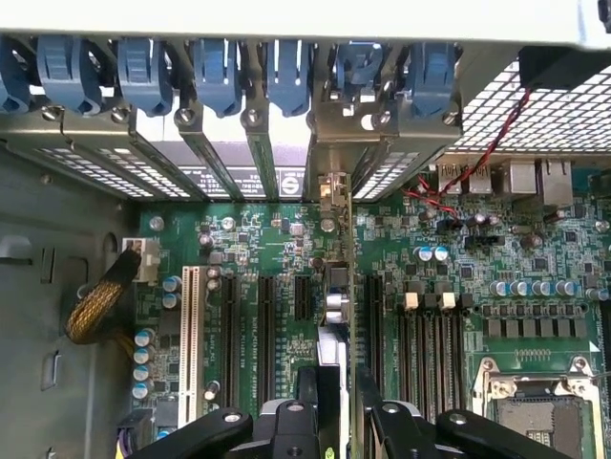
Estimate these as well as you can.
Operator: Identify the one closer to the camera: point (197, 76) or point (603, 338).
Robot: point (197, 76)
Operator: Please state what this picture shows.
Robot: The picture shows the inside of an open computer case, with a black gripper reaching in over a green circuit board.
Operator: Please tell me the depth of point (307, 255) as seen from the camera. I need it in cm. No need to be exact.
Robot: 22 cm
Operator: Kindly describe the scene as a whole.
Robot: An open metal computer case is viewed from above, with a green circuit board bearing slots, capacitors and a processor socket. A row of blue clips and metal slot brackets runs along the upper part of the view, and a bundled cable is plugged in at the left. A black gripper extends from the bottom edge towards a thin upright board near the centre.
Operator: What's the z-distance of point (250, 333) from the camera (cm)? No need to be exact.
Robot: 21 cm
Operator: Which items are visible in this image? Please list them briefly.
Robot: Green circuit board, expansion slots, blue clips, metal brackets, cables, black gripper.
Operator: How much larger is the depth of point (191, 360) than that of the silver end bracket at (331, 153) (cm)? No need to be exact.
Robot: 7 cm
